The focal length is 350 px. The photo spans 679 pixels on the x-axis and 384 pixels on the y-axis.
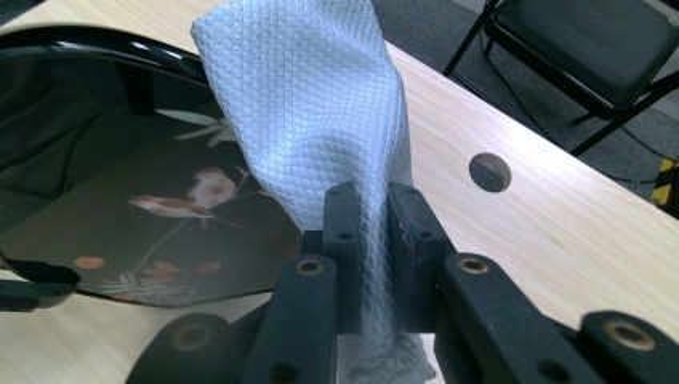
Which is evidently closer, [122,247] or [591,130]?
[122,247]

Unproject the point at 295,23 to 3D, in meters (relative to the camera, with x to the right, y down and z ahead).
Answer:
(-0.014, -0.055, 0.112)

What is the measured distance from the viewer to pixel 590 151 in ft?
3.883

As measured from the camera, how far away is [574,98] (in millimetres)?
818

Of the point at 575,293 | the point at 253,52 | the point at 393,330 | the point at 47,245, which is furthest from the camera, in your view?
the point at 575,293

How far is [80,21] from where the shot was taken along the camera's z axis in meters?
0.405

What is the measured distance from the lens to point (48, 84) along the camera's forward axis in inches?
4.53

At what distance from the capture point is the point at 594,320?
0.056 meters

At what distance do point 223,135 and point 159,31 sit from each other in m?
0.356

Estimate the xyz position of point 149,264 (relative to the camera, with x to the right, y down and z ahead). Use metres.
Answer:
(-0.123, 0.048, 0.226)

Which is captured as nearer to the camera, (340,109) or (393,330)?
(393,330)

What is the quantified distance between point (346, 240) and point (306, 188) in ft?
0.126

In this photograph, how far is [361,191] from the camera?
0.095 metres

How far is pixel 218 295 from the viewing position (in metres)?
0.295

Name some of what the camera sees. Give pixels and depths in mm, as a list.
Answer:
- pale grey waffle-weave cloth (321, 103): 120 mm

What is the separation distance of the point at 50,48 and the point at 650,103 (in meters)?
1.034

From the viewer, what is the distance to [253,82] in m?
0.111

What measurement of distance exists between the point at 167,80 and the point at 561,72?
3.027ft
